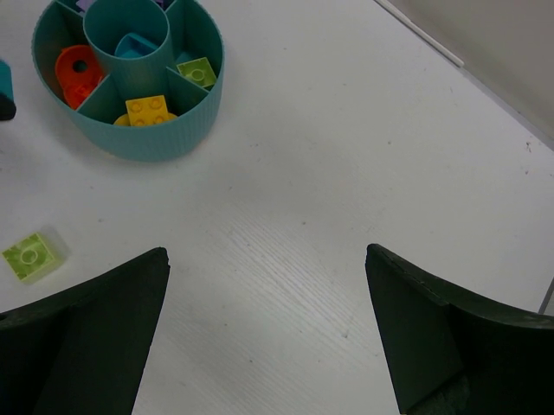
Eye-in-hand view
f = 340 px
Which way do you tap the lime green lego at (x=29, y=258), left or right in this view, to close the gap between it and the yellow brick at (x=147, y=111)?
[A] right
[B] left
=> [A] right
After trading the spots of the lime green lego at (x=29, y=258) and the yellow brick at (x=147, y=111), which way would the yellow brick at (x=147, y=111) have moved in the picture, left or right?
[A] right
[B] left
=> [B] left
